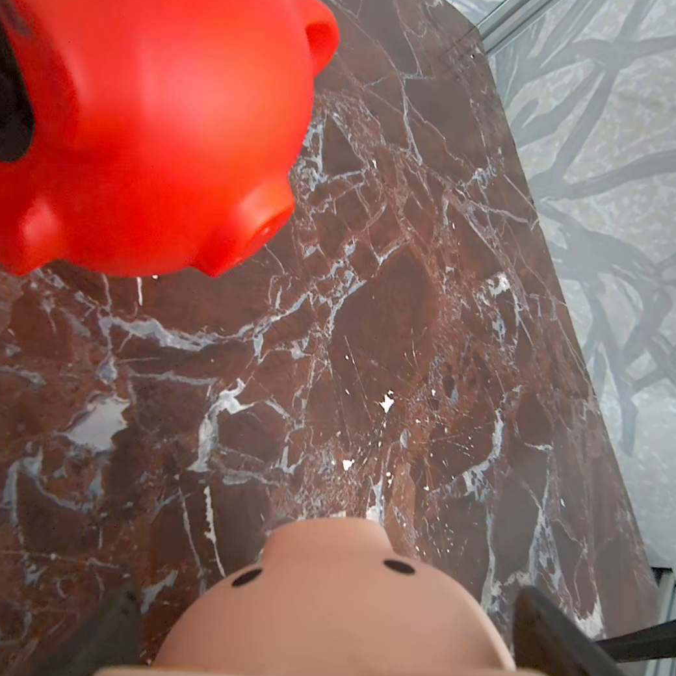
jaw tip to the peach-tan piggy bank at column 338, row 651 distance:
1.7 centimetres.
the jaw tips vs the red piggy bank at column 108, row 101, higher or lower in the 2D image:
Lower.
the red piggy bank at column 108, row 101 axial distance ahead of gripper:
3.4 centimetres.
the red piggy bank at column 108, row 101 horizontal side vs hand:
Left.
